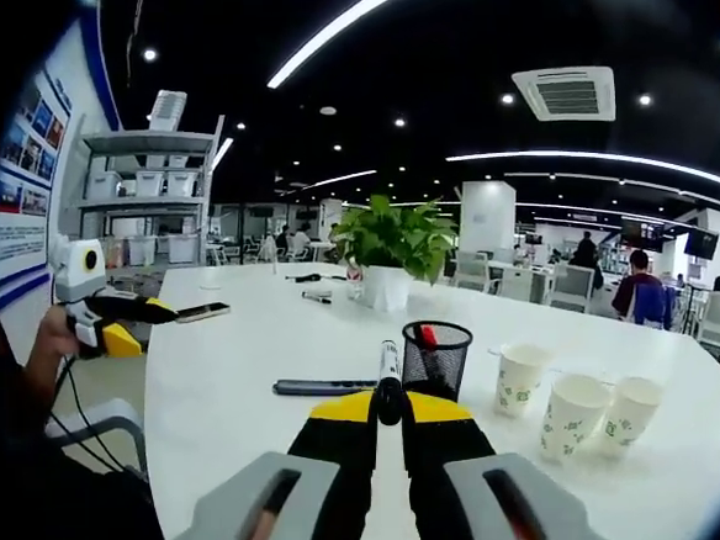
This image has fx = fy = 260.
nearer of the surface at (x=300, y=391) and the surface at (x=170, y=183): The surface at (x=300, y=391).
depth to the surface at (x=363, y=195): 531 centimetres.
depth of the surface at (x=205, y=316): 56 centimetres.
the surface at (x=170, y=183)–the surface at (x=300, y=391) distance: 235 centimetres.
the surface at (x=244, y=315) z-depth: 62 centimetres.
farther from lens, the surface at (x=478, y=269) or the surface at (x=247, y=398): The surface at (x=478, y=269).
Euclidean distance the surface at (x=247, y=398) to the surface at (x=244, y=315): 37 centimetres.
